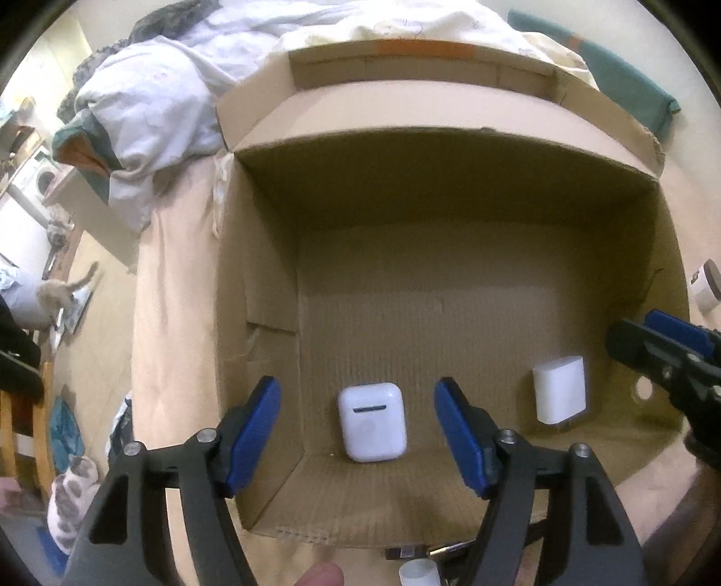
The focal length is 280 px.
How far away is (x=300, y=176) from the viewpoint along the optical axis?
0.447ft

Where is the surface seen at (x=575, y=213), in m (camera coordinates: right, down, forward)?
(0.174, -0.074, 0.161)

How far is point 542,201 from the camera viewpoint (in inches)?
6.07

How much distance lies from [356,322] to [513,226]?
0.150m

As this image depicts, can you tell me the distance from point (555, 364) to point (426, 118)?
186 millimetres

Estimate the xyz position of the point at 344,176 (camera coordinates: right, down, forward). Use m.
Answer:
(-0.007, -0.071, 0.139)

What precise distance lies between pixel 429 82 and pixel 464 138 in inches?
5.78

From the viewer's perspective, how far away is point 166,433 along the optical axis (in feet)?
0.626

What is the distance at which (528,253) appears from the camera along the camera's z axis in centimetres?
19.3

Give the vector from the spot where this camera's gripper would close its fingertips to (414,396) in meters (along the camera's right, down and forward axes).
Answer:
(0.040, 0.027, 0.054)

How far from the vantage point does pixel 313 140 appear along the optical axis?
0.111 meters

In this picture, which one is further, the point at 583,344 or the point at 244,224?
the point at 583,344

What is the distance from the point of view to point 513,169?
0.410 ft

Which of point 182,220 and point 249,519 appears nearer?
point 249,519

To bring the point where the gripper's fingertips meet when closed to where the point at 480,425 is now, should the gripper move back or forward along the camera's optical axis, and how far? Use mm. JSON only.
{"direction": "back", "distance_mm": 53}

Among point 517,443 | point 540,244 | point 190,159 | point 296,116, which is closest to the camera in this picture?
point 517,443

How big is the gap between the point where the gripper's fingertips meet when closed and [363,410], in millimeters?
51

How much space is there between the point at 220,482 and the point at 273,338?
103mm

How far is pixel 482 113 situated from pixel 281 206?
137 mm

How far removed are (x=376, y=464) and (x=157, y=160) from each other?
43.2cm

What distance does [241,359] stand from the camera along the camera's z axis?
0.116 m

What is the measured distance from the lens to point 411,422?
0.180m

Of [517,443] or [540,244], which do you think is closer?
[517,443]

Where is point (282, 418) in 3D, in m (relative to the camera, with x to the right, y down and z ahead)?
(-0.046, 0.068, 0.155)

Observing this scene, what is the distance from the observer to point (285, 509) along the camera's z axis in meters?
0.109

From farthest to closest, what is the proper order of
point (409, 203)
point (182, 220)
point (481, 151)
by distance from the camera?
point (182, 220) → point (409, 203) → point (481, 151)

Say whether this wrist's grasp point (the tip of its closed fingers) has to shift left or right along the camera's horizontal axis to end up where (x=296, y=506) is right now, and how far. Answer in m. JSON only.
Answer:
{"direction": "left", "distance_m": 0.031}
